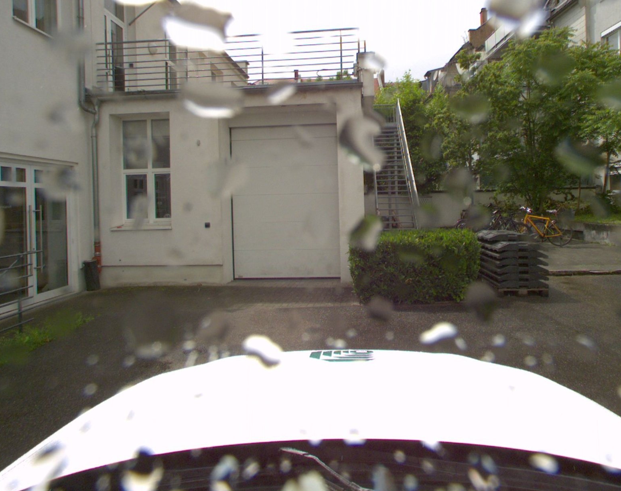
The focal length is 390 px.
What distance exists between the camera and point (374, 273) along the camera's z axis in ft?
19.3

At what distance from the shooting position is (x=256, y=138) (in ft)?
28.3

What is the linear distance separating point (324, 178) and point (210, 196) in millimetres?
2466

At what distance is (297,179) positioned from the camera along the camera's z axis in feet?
28.2

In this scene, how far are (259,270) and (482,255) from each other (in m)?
4.75

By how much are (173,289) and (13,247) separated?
3.65 m

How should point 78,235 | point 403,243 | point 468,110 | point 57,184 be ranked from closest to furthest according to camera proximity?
1. point 403,243
2. point 57,184
3. point 78,235
4. point 468,110

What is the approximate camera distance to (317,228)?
8668 millimetres

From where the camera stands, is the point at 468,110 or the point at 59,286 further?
the point at 468,110

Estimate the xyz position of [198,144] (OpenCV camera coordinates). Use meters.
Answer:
(-2.32, -2.08, 8.09)

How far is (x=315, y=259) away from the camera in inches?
345

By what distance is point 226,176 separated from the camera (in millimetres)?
8464

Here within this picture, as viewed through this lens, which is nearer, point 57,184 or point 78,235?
point 57,184

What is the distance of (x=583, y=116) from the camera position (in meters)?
11.4

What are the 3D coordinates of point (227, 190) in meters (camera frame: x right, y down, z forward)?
(-1.79, -1.20, 8.58)

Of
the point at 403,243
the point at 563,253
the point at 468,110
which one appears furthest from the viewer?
the point at 468,110

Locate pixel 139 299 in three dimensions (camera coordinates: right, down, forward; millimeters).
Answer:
(-3447, 1042, 8324)

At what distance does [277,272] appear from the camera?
8.91m

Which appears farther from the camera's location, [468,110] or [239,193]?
[468,110]

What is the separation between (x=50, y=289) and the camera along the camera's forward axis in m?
8.52

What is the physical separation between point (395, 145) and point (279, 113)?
8.83m

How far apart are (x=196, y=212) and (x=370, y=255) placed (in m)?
4.11

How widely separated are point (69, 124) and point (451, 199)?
1569 cm
